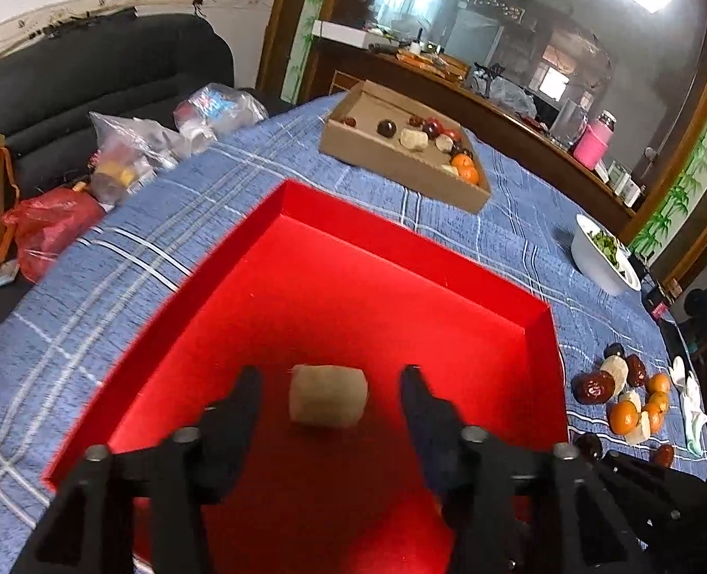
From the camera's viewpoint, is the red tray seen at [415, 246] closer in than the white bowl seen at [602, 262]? yes
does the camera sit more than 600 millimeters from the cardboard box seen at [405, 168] no
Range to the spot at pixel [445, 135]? Roughly 460 millimeters.
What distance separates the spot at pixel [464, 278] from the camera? The spot at pixel [464, 278] sits about 235 millimeters away.
